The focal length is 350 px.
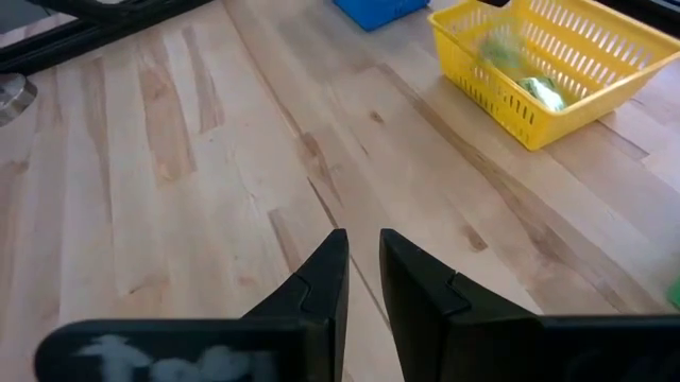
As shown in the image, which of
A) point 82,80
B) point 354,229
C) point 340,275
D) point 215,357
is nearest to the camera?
point 215,357

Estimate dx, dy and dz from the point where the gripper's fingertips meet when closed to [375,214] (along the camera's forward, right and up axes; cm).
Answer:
(15.8, 1.8, 0.0)

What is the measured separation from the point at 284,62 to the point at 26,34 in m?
0.483

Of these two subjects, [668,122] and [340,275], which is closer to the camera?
[340,275]

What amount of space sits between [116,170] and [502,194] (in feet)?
1.181

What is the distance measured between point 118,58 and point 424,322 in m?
0.560

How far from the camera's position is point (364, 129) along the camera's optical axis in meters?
0.319

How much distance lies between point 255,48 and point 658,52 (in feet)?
1.274

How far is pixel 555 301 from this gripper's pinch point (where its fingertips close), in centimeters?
16.6

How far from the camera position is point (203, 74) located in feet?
1.366

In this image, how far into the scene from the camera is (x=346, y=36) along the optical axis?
1.342 ft

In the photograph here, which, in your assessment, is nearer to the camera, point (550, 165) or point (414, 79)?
point (550, 165)

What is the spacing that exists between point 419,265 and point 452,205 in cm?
19.2

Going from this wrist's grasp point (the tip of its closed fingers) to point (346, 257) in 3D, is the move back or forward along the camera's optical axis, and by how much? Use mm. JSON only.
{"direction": "back", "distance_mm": 24}

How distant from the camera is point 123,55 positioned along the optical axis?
480mm

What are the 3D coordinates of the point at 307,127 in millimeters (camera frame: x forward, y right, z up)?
(334, -30, 61)

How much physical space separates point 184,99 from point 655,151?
443 millimetres

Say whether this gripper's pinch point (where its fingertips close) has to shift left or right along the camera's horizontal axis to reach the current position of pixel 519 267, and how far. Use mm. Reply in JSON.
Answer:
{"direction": "right", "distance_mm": 108}

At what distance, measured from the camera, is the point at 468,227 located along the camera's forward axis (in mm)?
248

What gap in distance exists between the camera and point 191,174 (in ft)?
1.069

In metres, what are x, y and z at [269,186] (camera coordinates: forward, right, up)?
(0.301, -0.060, 0.004)

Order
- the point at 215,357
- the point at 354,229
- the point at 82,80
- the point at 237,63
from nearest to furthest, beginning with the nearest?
the point at 215,357 → the point at 354,229 → the point at 237,63 → the point at 82,80

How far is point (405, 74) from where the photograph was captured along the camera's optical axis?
35.3cm

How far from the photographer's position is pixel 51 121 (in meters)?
0.417

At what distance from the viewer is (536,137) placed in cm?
25.6

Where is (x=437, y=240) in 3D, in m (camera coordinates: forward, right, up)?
(0.246, 0.071, -0.036)
